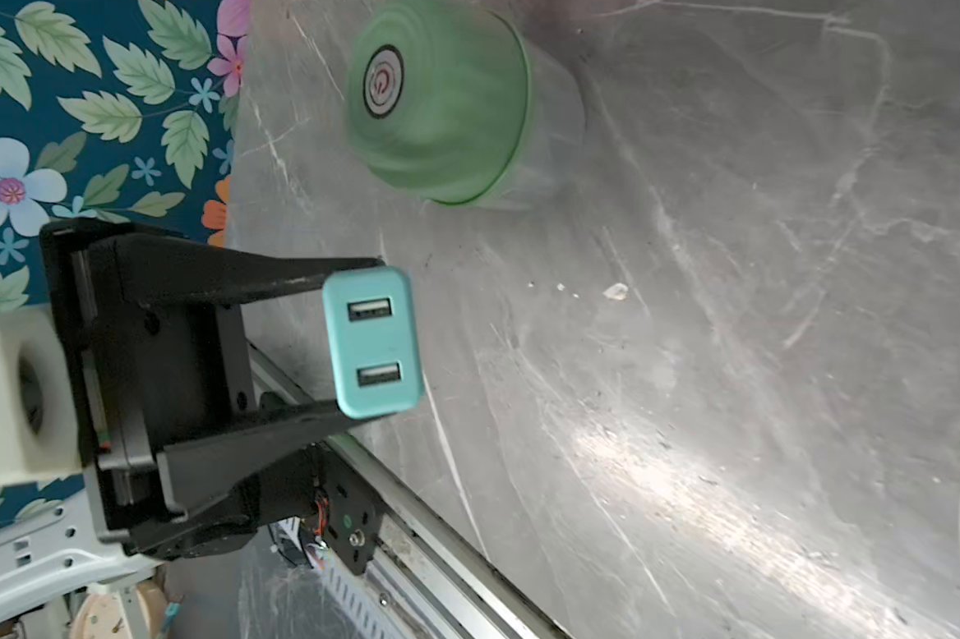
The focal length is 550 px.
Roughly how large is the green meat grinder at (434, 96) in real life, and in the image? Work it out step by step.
Actual size: about 12.6 cm
Edges: (349, 64), (580, 151)
Size in pixels = sqrt((580 - 349)^2 + (151 - 64)^2) = 247 px
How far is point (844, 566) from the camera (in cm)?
23.5
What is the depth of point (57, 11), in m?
0.515
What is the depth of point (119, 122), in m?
0.582
